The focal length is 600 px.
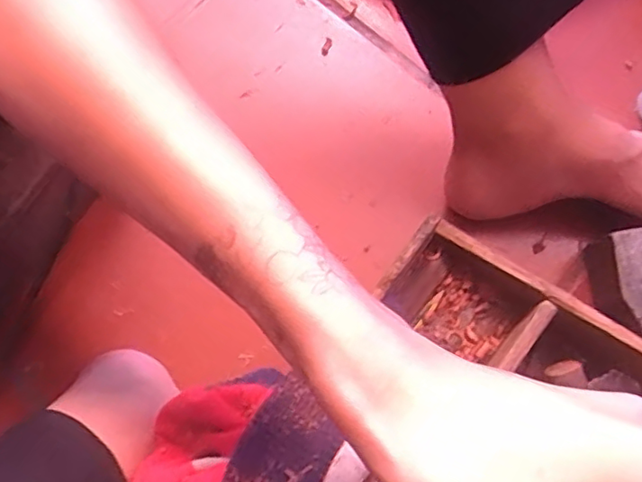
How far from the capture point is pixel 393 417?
0.176m

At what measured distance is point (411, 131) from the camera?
0.515 metres

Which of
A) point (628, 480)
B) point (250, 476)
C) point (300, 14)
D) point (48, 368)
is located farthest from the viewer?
point (300, 14)

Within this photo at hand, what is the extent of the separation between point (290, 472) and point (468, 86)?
0.850ft

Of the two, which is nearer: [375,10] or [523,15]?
[523,15]

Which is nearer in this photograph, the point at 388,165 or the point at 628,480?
the point at 628,480

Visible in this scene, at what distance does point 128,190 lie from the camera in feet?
0.711

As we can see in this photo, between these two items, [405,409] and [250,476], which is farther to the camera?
[250,476]

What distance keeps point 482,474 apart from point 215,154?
13.3 centimetres

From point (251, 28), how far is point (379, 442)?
473 millimetres

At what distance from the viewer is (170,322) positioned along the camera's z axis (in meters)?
0.486

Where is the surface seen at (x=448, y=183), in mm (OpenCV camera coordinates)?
(102, -46, 470)

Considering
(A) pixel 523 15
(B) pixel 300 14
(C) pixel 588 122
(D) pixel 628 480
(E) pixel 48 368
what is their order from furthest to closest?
(B) pixel 300 14
(E) pixel 48 368
(A) pixel 523 15
(C) pixel 588 122
(D) pixel 628 480

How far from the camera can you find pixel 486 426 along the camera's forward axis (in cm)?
17.4

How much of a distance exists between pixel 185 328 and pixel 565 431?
0.361 meters

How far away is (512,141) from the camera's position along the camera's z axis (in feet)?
1.332

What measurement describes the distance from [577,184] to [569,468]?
30.1cm

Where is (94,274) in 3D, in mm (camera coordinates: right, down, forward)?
(-182, 27, 501)

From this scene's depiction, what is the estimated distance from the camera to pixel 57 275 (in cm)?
50.8

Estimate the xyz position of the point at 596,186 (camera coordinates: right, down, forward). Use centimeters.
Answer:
(19.8, -3.9, 41.7)

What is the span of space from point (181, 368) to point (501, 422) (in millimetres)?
353

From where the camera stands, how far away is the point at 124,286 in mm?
494

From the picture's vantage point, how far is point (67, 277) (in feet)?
1.661
